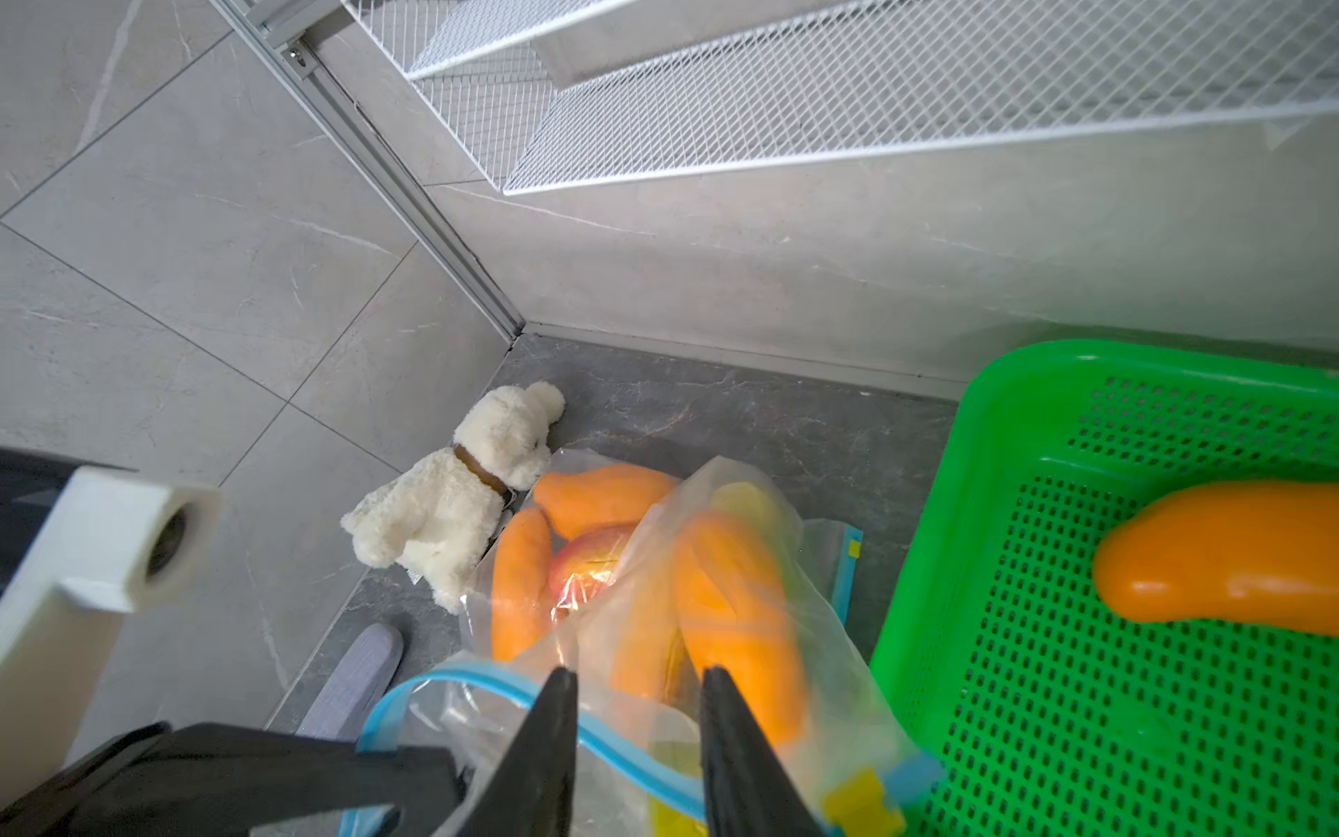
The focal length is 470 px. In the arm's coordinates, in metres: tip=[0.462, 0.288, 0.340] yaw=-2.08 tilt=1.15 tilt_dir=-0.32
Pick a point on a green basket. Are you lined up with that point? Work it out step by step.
Green basket: at (1016, 406)
Where the gripper would land if lowered straight down: (816, 771)
Offset right in the picture ≈ 0.181 m
Offset up in the picture ≈ 0.189 m
Picture right, in the arm's axes = (cos(yaw), sin(yaw)) = (cos(-2.08), sin(-2.08)) = (-0.487, -0.873)
Picture up, in the arm's axes = (-sin(yaw), cos(yaw)) = (0.873, -0.487)
Move = offset right × picture right + offset up × picture up = 0.181 × (-0.487, -0.873) + 0.189 × (0.873, -0.487) = (0.077, -0.250) m
New position = tip + move = (0.462, 0.288) + (0.077, -0.250) = (0.539, 0.038) m
Length of the move = √(0.077² + (-0.250)²) = 0.262 m
Lined up (within 0.02 m)? 0.262 ≥ 0.02, so no
